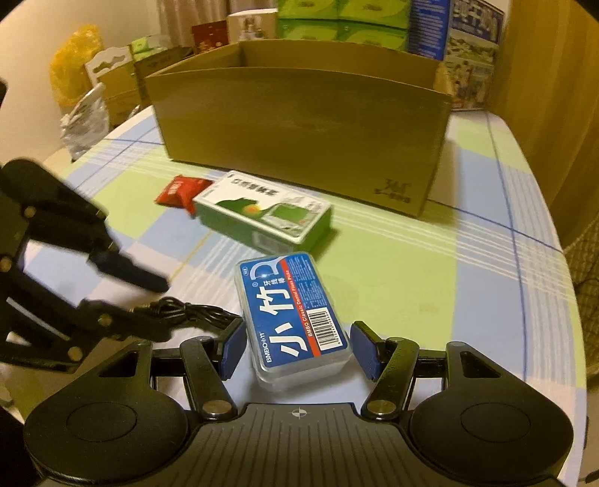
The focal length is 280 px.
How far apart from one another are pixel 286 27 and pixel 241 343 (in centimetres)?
60.5

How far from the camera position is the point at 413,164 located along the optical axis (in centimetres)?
22.1

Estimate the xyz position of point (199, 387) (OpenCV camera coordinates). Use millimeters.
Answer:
(-26, 34, 65)

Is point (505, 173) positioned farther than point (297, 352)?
Yes

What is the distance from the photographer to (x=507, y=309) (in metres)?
0.192

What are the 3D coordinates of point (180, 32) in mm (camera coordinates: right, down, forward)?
(-803, -1530, 1317)

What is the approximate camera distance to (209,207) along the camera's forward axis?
0.776ft

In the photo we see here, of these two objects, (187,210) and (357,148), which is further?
(187,210)

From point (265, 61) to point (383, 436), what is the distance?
50.1cm

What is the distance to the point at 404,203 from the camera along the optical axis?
10.09 inches

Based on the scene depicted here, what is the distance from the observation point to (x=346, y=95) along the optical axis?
0.652 feet

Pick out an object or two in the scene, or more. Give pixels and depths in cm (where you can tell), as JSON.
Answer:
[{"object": "blue-labelled clear dental floss box", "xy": [295, 310]}, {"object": "red sachet", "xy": [177, 191], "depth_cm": 26.6}, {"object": "open cardboard box", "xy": [300, 123], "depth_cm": 23.6}, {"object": "cable", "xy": [186, 312]}]

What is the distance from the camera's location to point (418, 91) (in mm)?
171

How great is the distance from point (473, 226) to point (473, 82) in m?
0.429

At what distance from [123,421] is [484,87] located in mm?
748

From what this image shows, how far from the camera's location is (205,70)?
0.222m

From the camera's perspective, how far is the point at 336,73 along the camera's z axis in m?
0.187

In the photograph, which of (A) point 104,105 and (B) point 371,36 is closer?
(B) point 371,36
